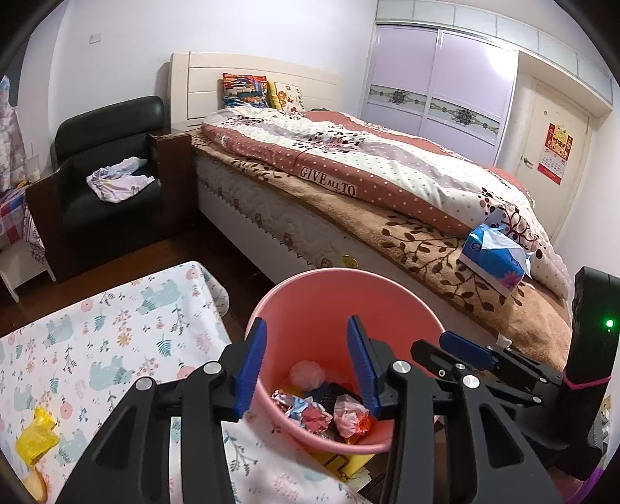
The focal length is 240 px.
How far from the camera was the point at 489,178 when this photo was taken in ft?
1.86

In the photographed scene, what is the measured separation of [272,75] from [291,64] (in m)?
0.24

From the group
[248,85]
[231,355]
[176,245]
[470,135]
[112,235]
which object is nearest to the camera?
[231,355]

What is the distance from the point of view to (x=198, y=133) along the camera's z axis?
3.700ft

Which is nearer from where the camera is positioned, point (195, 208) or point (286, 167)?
point (286, 167)

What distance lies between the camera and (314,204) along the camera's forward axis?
566 millimetres

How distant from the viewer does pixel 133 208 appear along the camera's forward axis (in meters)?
0.86

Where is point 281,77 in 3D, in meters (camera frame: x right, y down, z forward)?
(-0.229, -1.562, 1.552)

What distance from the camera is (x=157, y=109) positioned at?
1079 mm

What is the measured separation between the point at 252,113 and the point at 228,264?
890 millimetres

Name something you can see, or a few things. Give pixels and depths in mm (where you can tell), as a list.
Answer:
- black armchair [105,171]
- bed [349,202]: 547 mm
- animal-print cloth [97,341]
- blue tissue pack [494,264]: 334 mm
- yellow wrapper [37,440]
- pale plastic wad [307,375]: 369 mm

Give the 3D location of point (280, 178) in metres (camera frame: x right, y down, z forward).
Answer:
(-0.081, -0.241, 0.650)

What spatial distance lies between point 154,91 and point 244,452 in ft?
6.35

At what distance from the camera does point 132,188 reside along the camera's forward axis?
0.83 meters

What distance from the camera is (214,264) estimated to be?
3.410ft

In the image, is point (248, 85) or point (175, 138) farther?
point (248, 85)

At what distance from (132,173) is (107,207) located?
261 mm

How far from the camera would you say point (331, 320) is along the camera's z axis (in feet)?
1.09
